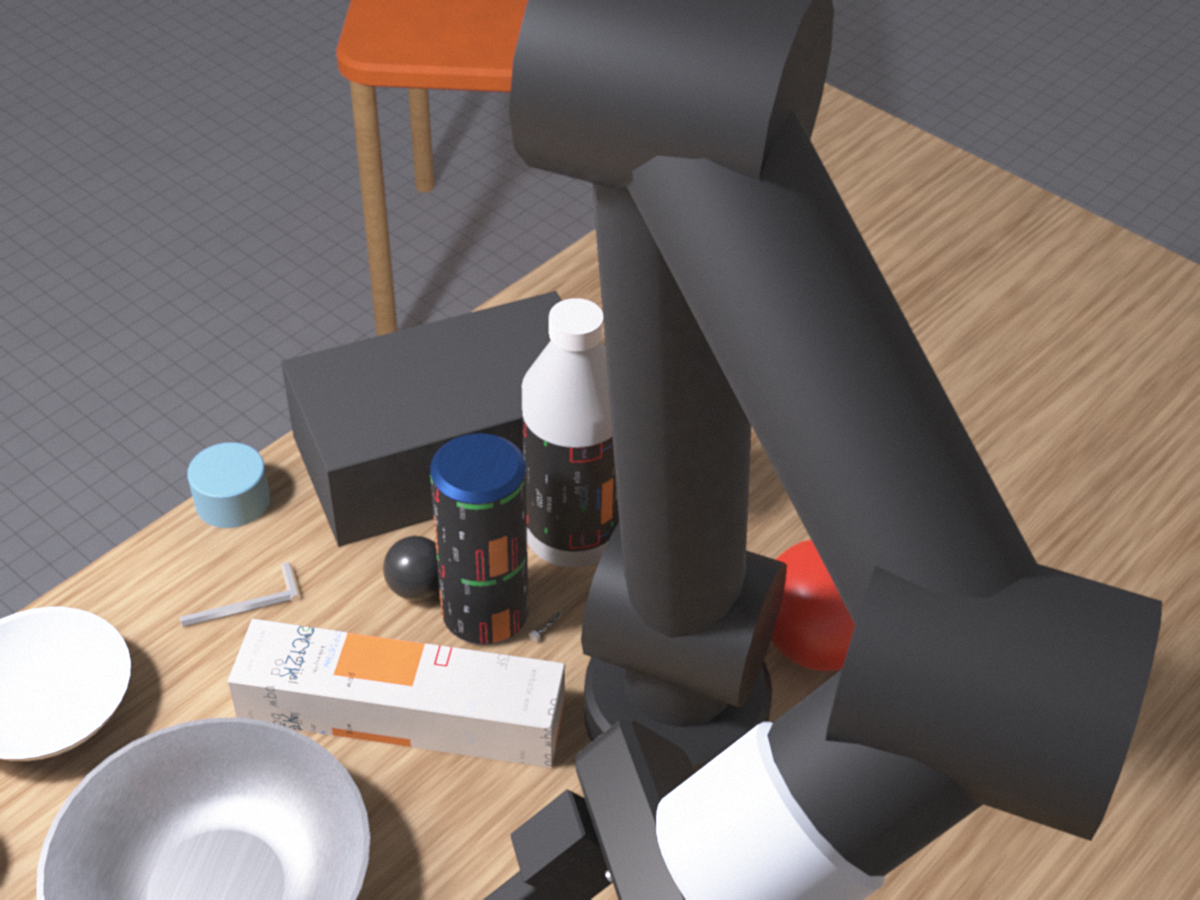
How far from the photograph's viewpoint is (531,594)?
1010 millimetres

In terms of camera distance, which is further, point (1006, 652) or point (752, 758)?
point (752, 758)

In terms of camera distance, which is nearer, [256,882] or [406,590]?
[256,882]

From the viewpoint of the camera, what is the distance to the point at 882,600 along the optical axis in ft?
1.68

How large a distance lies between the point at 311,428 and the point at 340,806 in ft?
0.82

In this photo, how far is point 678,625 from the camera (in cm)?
82.7

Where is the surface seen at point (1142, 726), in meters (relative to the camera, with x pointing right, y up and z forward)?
(0.316, -0.161, 0.950)

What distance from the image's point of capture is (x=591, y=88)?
1.738 ft

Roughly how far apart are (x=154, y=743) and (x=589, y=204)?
1.60m

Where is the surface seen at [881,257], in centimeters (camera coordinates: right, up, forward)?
(21.5, 14.7, 124.8)

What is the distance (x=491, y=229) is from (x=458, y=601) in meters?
1.45

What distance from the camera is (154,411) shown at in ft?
6.79

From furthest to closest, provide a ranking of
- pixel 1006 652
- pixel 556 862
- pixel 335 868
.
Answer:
pixel 335 868, pixel 556 862, pixel 1006 652

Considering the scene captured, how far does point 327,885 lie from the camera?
0.85m

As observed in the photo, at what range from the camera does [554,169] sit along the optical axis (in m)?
0.57

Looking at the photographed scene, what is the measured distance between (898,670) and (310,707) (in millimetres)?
489

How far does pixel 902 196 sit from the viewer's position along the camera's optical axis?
1302 millimetres

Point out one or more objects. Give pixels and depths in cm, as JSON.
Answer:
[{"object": "ball", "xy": [412, 568], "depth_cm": 97.7}, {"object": "cylinder", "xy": [229, 485], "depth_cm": 102.7}]
